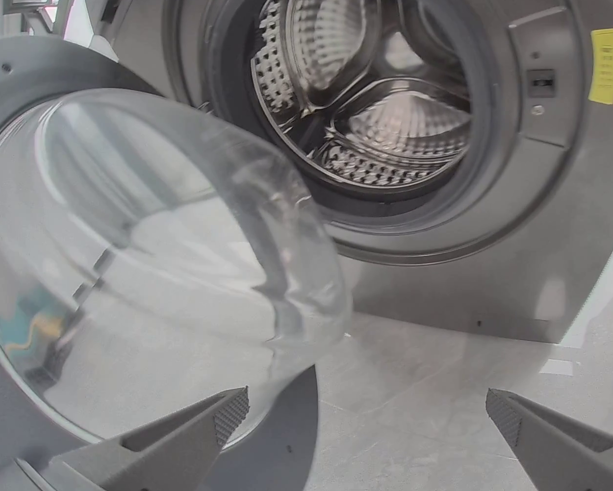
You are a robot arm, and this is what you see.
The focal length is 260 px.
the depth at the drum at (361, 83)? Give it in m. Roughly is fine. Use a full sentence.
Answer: In this image, the depth of the drum at (361, 83) is roughly 0.46 m.
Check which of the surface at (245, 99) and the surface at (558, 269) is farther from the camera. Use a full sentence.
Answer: Comparing the surface at (558, 269) and the surface at (245, 99), the more distant object is the surface at (245, 99).
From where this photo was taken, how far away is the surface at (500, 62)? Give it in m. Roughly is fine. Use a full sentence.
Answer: The distance from the camera to the surface at (500, 62) is 0.12 m.
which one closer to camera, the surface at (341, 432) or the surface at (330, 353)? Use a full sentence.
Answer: In this photo, of the surface at (341, 432) and the surface at (330, 353), the one closer to the camera is the surface at (341, 432).
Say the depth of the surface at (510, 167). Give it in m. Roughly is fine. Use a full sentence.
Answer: The depth at the surface at (510, 167) is 0.18 m.
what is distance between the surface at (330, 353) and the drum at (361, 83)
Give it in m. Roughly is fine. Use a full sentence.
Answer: The direct distance between the surface at (330, 353) and the drum at (361, 83) works out to 0.61 m.
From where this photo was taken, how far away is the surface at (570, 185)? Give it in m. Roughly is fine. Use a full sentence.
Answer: Along the camera's viewing axis, the surface at (570, 185) is 0.15 m out.
